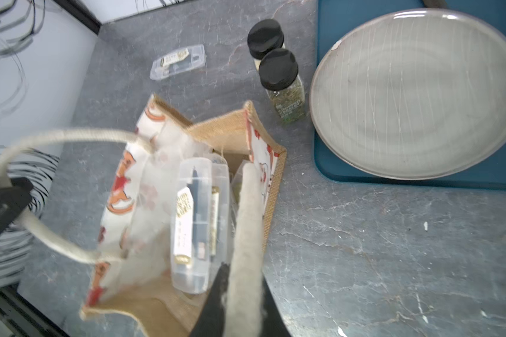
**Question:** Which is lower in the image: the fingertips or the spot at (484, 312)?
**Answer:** the spot at (484, 312)

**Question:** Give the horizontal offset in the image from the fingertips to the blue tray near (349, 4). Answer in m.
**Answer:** 0.168 meters to the right

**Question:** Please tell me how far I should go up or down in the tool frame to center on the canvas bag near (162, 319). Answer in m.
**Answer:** 0.106 meters down

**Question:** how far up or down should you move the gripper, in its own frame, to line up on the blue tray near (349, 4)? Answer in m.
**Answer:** 0.154 meters up

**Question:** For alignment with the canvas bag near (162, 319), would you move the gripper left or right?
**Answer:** left

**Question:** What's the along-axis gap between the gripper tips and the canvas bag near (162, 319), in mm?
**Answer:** 33 millimeters

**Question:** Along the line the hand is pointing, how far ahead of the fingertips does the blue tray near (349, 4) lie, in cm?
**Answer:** 31.2 centimeters

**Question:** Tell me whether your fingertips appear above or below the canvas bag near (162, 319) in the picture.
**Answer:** above

